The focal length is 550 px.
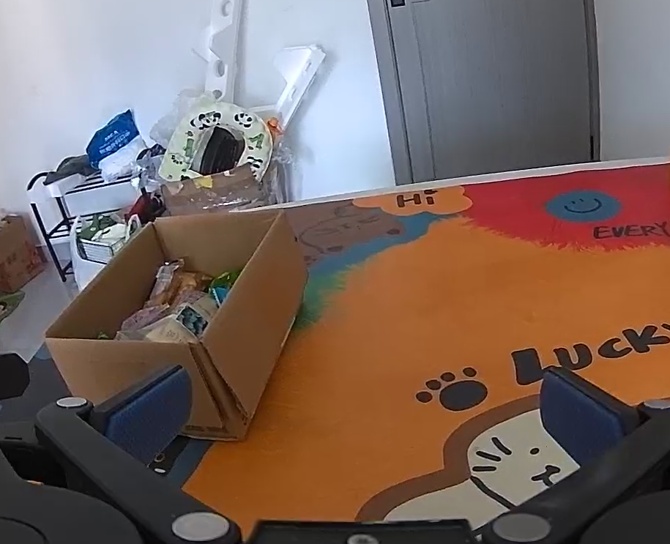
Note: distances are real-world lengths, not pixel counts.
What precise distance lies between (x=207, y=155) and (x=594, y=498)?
198.9 cm

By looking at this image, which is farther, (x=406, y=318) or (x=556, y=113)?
(x=556, y=113)

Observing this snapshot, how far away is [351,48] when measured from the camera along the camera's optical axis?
1.970m

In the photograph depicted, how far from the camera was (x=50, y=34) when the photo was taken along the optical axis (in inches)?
79.78

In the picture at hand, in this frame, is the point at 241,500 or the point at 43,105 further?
the point at 43,105

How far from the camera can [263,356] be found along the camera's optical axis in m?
0.426

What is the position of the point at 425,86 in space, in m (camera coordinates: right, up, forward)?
(0.350, 0.720, 2.025)

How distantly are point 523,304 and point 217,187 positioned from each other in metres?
1.612

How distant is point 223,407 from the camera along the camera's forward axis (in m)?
0.377

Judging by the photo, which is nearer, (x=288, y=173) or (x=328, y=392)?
(x=328, y=392)

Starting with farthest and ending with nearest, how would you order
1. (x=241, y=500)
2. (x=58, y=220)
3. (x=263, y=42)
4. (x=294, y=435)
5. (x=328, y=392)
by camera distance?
(x=58, y=220)
(x=263, y=42)
(x=328, y=392)
(x=294, y=435)
(x=241, y=500)

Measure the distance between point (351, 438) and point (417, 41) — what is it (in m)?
1.866

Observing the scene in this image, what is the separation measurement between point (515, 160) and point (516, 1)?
0.662m

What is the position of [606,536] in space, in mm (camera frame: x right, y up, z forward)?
(31, -31, 52)

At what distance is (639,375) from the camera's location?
1.216 feet

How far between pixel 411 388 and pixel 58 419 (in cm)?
36.1

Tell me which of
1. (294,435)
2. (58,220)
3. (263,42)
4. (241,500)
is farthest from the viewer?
(58,220)

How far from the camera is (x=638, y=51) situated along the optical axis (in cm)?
146.8

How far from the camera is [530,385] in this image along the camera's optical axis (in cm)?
39.4

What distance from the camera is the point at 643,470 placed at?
0.217 ft

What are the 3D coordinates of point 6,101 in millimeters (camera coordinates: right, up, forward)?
(-1596, 791, 2203)

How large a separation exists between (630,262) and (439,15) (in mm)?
1682

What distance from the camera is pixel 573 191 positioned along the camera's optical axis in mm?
657
